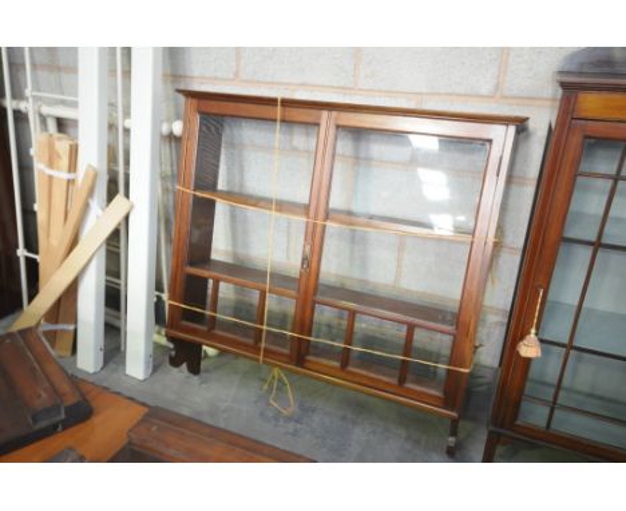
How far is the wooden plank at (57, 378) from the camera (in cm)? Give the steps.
Opposite edges: (35, 328), (79, 423)
Real size ≈ 26.3 cm
Apparent size = sqrt((79 - 35)^2 + (423 - 328)^2) = 105 px
Focal length ≈ 440 px
Depth = focal length * real size / apparent size = 440 * 26.3 / 105 = 110.2 cm
